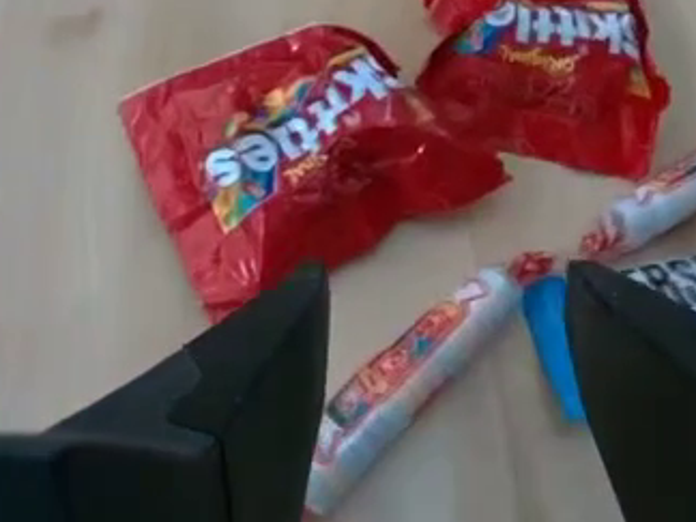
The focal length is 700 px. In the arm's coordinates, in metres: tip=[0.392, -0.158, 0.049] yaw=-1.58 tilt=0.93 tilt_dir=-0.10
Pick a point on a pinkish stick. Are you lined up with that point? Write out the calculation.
Pinkish stick: pixel (413, 366)
Going straight down, the gripper lands at: (413, 369)
Gap right in the picture ~ 0.000 m
Gap up in the picture ~ 0.000 m
Picture right, in the arm's axes = (cos(yaw), sin(yaw)) = (cos(-1.58), sin(-1.58)) = (-0.009, -1.000)
Picture up, in the arm's axes = (-sin(yaw), cos(yaw)) = (1.000, -0.009)
Move = gap right * picture right + gap up * picture up = 0.000 * (-0.009, -1.000) + 0.000 * (1.000, -0.009) = (0.000, 0.000) m
Target = tip + move = (0.392, -0.158) + (0.000, 0.000) = (0.392, -0.158) m
Distance to move = sqrt(0.000**2 + 0.000**2) = 0.000 m
Lined up (within 0.02 m)? 0.000 < 0.02, so yes
